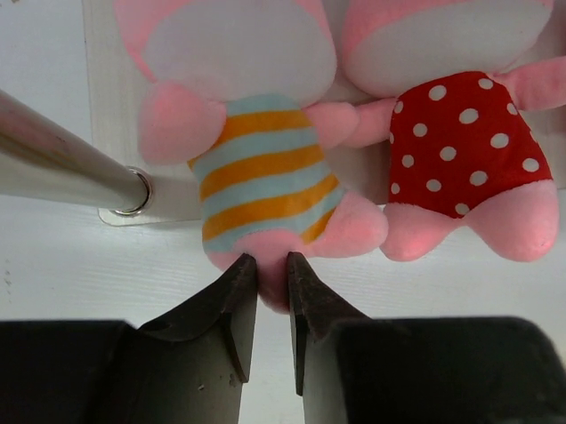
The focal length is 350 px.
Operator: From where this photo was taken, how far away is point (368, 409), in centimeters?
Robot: 2.9 cm, roughly.
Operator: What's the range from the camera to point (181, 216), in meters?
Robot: 0.220 m from the camera.
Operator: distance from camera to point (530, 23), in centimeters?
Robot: Its depth is about 16.0 cm.
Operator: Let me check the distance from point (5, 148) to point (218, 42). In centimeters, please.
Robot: They're about 9.2 cm apart.
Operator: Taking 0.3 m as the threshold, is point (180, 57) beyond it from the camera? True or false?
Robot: false
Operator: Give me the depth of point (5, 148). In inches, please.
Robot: I'd say 3.3 in.
